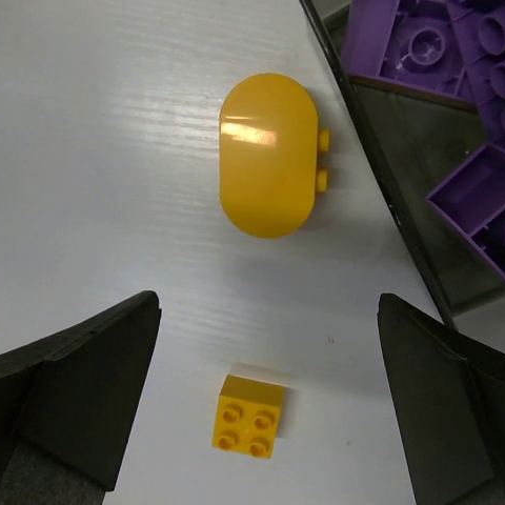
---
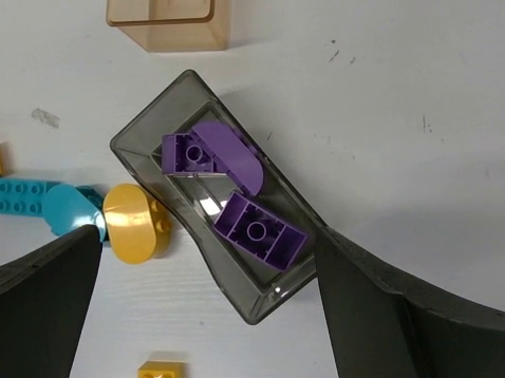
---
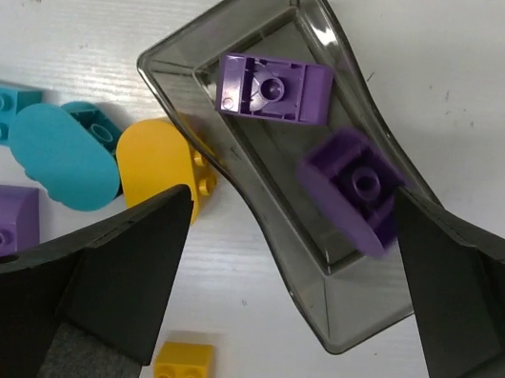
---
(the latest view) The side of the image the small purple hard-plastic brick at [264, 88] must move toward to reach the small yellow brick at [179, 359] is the left.
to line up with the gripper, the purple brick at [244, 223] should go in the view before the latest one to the left.
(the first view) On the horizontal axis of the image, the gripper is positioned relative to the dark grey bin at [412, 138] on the left.
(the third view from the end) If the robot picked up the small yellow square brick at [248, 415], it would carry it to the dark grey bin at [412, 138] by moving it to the right in the frame.
